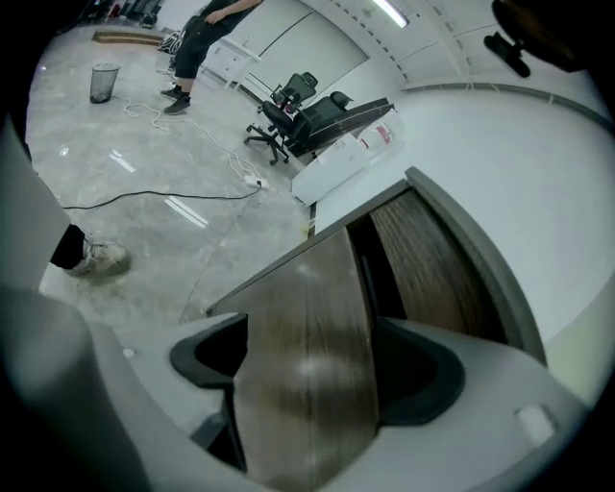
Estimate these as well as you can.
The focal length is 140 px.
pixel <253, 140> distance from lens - 1.400 metres
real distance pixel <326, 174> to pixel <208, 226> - 1.140 metres
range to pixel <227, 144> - 1.039 metres
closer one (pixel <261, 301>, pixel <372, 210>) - Pixel <372, 210>
